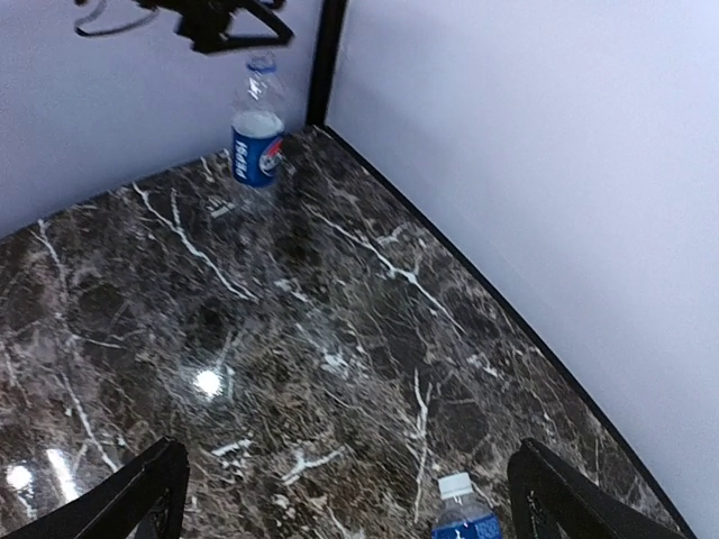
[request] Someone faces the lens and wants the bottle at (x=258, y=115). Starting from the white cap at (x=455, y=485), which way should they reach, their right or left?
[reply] right
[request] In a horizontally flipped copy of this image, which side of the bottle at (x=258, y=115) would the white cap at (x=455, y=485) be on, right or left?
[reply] left
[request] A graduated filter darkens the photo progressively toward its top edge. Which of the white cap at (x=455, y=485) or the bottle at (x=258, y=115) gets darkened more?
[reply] the bottle
